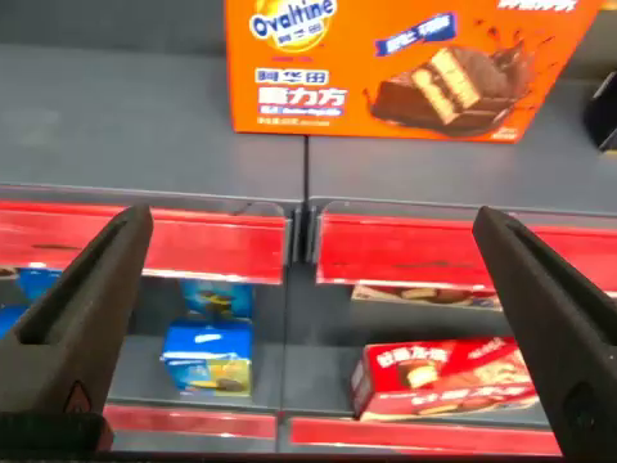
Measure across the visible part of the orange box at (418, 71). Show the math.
Physical size ~ 18.1 cm
Opposite edges: (229, 71), (559, 71)
Size in the image = 559 - 229 = 330 px
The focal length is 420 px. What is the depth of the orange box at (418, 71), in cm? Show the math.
Distance = focal length * physical size / size in the image = 420 * 18.1 / 330 = 23.0 cm
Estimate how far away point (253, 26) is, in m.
0.213
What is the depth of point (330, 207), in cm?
23.1
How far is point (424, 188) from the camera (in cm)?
24.3
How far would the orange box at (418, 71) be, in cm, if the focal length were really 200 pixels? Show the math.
Distance = focal length * physical size / size in the image = 200 * 18.1 / 330 = 11.0 cm
